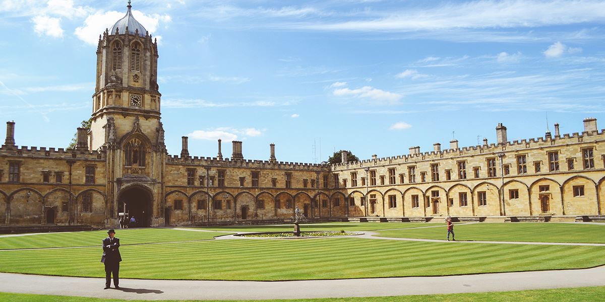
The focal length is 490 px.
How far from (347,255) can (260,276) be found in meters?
5.36

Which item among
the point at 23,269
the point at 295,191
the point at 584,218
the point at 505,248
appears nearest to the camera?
the point at 23,269

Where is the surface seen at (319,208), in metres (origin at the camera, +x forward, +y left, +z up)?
(66.06, -2.27, -7.76)

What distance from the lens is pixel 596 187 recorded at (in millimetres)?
43500

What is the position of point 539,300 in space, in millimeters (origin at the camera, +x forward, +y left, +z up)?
(9602, -4634, -2930)

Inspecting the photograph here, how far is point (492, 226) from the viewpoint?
118ft

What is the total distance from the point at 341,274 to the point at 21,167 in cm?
4159

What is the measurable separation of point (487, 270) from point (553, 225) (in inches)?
1008

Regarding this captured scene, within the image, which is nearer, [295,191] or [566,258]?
[566,258]

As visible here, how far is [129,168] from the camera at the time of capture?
50.2 metres

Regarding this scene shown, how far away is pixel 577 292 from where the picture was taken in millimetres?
10258

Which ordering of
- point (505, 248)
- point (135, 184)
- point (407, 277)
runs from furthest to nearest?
point (135, 184) > point (505, 248) > point (407, 277)

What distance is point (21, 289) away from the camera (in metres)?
11.7

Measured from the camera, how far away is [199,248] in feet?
72.3

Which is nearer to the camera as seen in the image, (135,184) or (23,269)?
(23,269)

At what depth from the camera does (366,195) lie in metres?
62.9

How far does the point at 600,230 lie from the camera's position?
28531 mm

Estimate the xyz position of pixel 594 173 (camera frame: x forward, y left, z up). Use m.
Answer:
(43.91, -26.06, -2.05)

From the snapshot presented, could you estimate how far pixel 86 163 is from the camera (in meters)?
48.3

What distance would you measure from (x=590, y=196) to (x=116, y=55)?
1917 inches

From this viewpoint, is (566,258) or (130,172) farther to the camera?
(130,172)

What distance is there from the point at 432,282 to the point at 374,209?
167 feet

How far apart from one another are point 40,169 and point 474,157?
143 ft
